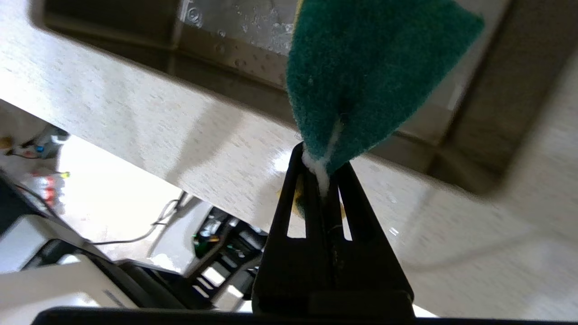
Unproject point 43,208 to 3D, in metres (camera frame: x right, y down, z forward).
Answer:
(-0.369, 0.069, 0.435)

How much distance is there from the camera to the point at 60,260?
39.5 cm

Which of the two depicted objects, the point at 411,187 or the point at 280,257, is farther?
the point at 411,187

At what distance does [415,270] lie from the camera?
235mm

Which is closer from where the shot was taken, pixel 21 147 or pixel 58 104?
pixel 58 104

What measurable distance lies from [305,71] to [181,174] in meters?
0.234

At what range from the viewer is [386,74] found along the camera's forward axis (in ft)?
0.294

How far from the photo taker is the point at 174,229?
3.614 ft

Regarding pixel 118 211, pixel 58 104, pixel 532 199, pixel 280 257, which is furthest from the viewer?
pixel 118 211

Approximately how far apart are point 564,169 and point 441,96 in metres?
0.220

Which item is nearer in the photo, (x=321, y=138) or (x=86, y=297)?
(x=321, y=138)

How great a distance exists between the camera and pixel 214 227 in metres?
1.028

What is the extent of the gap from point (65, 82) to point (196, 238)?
2.727ft

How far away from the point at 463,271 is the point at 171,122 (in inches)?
11.27

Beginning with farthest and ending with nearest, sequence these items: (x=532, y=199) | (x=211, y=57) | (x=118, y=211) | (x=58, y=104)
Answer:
(x=118, y=211), (x=211, y=57), (x=58, y=104), (x=532, y=199)

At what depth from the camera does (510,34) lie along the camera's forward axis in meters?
0.317

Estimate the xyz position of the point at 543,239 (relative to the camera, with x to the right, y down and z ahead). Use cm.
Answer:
(18.1, 5.5, 20.5)

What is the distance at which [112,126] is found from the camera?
31.3 cm

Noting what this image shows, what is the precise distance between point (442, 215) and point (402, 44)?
0.573ft

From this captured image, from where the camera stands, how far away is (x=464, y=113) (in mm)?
377

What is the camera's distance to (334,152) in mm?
95

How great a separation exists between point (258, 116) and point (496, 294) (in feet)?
0.772

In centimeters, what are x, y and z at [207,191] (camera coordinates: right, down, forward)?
(-8.0, 2.8, 28.5)
